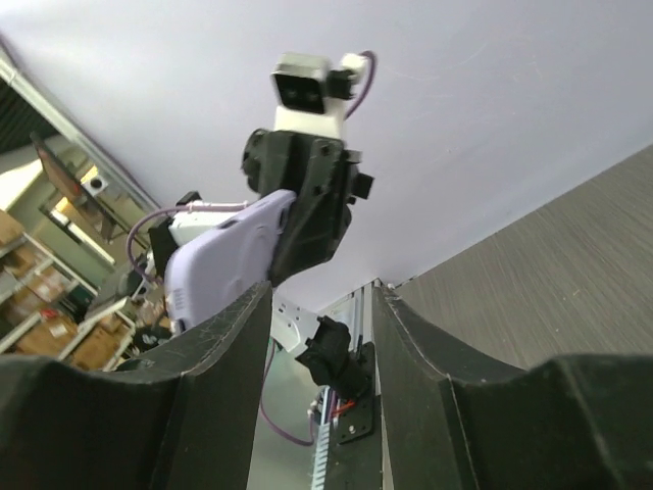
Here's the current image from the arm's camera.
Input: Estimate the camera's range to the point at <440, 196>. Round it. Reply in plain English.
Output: The point at <440, 196> lies at roughly 84 centimeters from the camera.
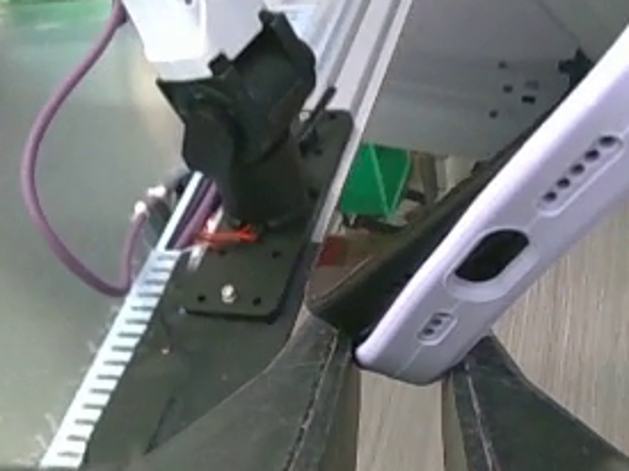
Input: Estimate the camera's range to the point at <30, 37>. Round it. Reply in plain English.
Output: The point at <30, 37> lies at roughly 93 centimeters from the camera.
